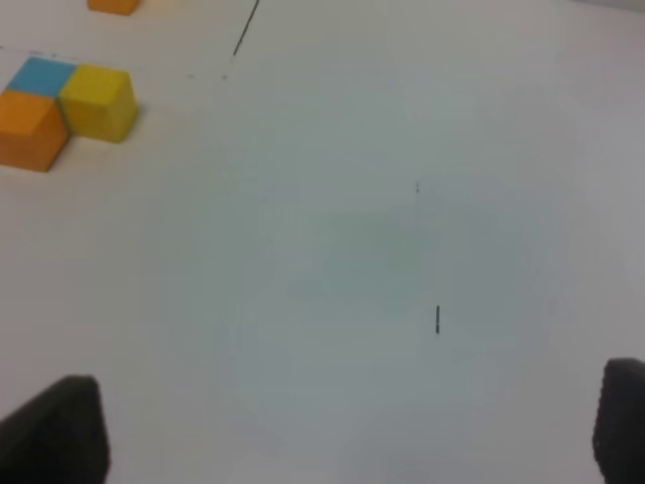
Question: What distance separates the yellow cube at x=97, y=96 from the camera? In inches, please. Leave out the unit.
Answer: 18.8

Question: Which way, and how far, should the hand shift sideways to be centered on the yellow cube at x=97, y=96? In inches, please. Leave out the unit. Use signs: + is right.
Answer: -6.5

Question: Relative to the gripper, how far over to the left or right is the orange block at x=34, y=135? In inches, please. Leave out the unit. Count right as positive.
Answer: -8.0

